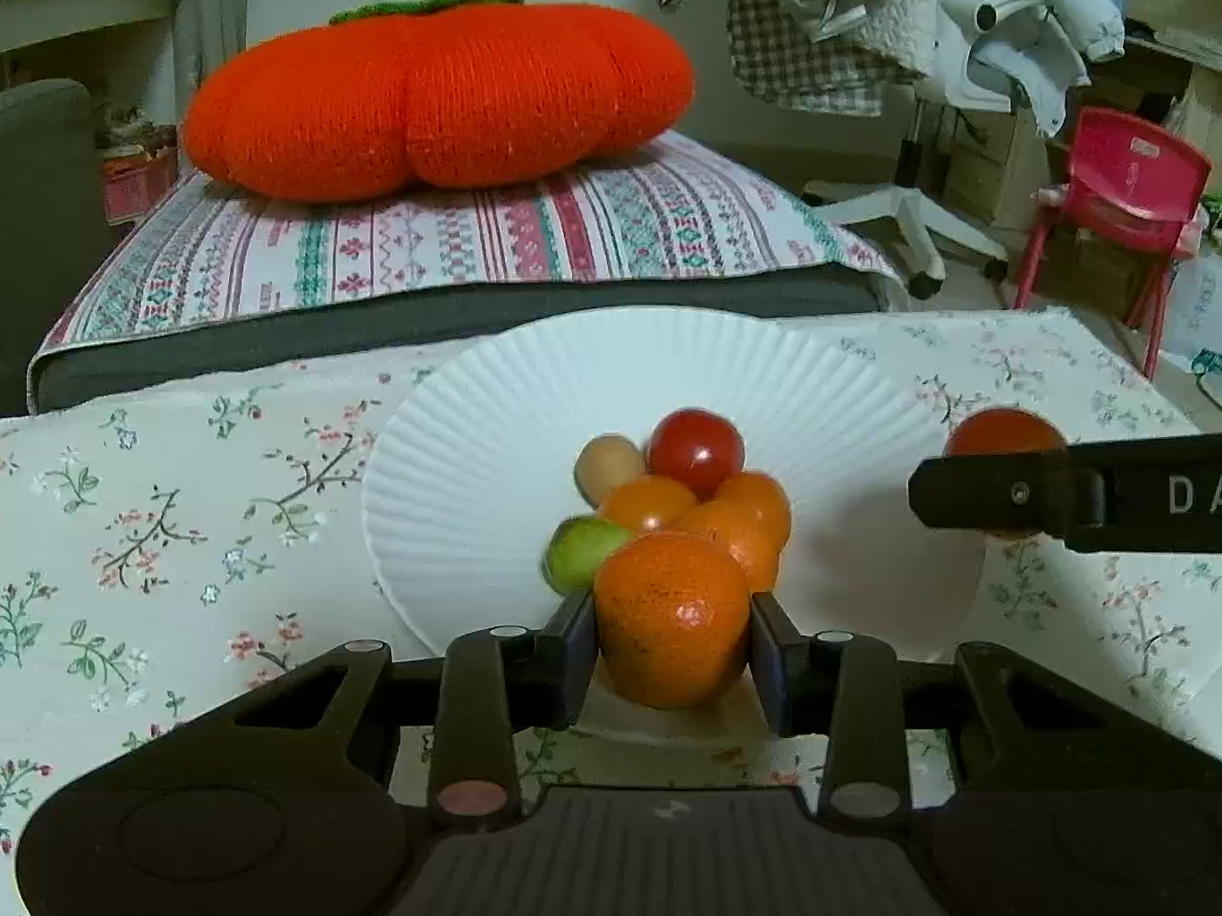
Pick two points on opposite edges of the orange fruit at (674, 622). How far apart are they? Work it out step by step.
Physical span ≈ 4.0 cm
Opposite edges: (664, 531), (684, 708)
Span in pixels = √((684 - 664)² + (708 - 531)²) = 178 px
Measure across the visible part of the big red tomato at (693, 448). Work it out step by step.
Physical span ≈ 3.4 cm
Opposite edges: (655, 429), (738, 472)
Span in pixels = √((738 - 655)² + (472 - 429)²) = 93 px
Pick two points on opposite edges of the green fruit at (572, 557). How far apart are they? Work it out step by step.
Physical span ≈ 2.6 cm
Opposite edges: (550, 583), (605, 519)
Span in pixels = √((605 - 550)² + (583 - 519)²) = 84 px
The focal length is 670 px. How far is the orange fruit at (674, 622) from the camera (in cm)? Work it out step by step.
Distance from the camera = focal length · physical span / span in pixels = 670 · 4.0 / 178 = 15.1 cm
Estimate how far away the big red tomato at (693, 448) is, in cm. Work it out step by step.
Distance from the camera = focal length · physical span / span in pixels = 670 · 3.4 / 93 = 24.5 cm
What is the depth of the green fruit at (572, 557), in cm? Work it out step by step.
Distance from the camera = focal length · physical span / span in pixels = 670 · 2.6 / 84 = 20.7 cm
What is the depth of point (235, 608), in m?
0.195
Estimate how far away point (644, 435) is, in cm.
28.1
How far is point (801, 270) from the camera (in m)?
0.411
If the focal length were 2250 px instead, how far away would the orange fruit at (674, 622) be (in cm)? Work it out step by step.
Distance from the camera = focal length · physical span / span in pixels = 2250 · 4.0 / 178 = 50.6 cm
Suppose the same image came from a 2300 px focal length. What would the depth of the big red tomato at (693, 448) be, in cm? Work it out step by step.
Distance from the camera = focal length · physical span / span in pixels = 2300 · 3.4 / 93 = 84.1 cm
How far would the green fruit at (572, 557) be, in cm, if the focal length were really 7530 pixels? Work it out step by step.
Distance from the camera = focal length · physical span / span in pixels = 7530 · 2.6 / 84 = 233.1 cm
